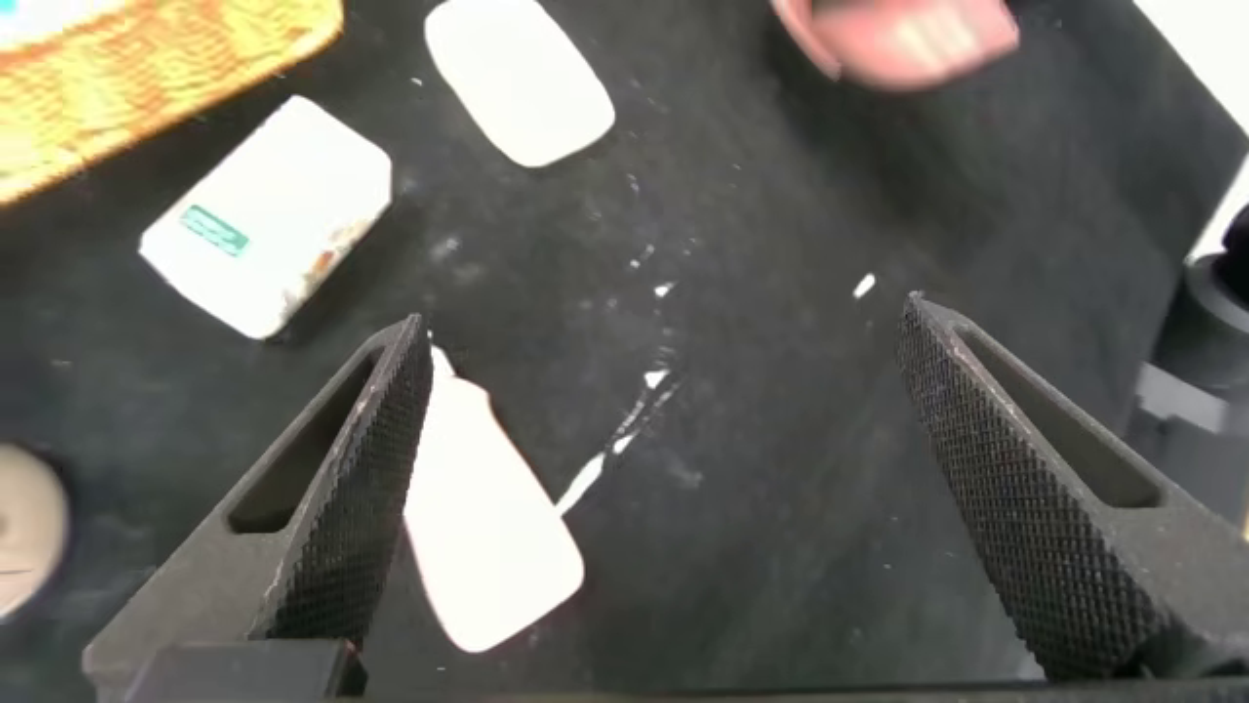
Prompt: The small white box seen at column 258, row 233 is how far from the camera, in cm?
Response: 21.7

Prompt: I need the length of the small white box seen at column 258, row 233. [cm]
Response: 8.4

